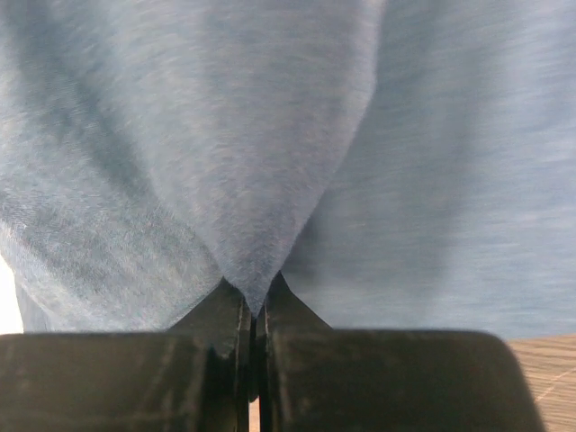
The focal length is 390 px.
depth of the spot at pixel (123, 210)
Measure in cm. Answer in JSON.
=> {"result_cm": 15.7}
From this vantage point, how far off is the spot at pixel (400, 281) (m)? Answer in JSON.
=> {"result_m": 0.171}
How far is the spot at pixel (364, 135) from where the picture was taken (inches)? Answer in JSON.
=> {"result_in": 6.2}
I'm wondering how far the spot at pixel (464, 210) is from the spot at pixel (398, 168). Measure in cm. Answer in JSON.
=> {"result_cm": 3.1}
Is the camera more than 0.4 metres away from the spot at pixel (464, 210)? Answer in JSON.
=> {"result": false}
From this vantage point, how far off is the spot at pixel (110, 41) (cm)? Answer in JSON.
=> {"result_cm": 14.8}
